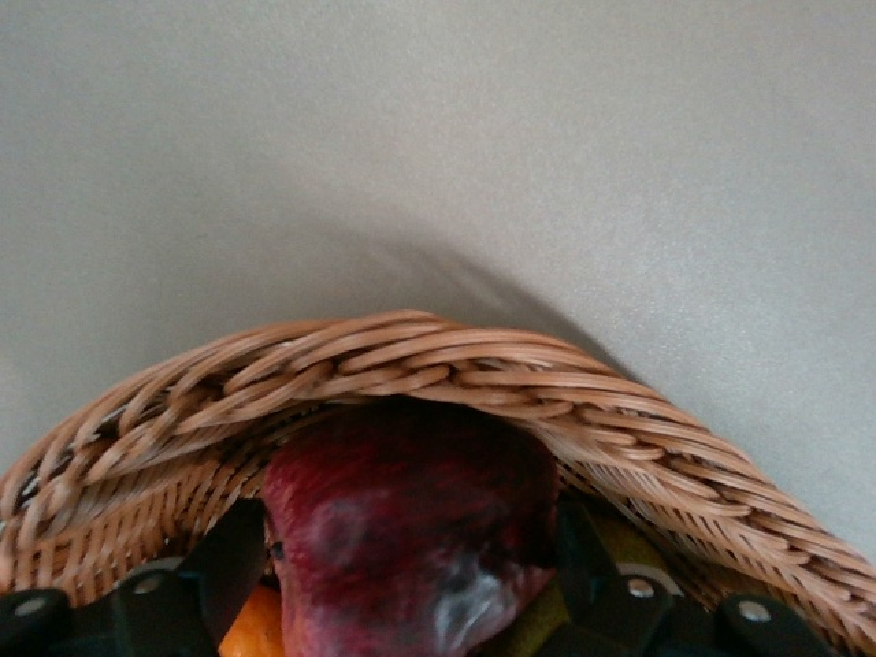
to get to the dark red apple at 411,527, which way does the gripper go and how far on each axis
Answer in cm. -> Right 0.3 cm, then up 2.1 cm, then back 3.9 cm.
